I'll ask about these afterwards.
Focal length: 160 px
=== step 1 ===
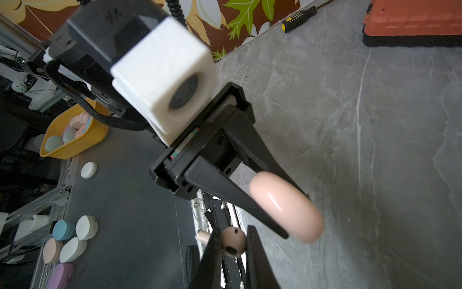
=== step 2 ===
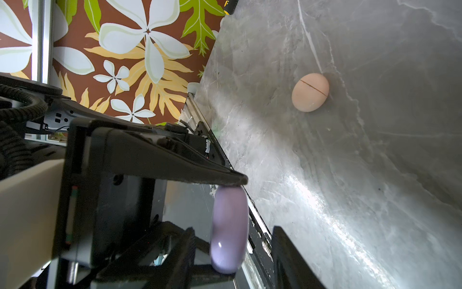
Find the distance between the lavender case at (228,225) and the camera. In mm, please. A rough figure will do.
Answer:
87 mm
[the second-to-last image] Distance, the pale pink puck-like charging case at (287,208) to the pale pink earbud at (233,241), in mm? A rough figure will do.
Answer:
35 mm
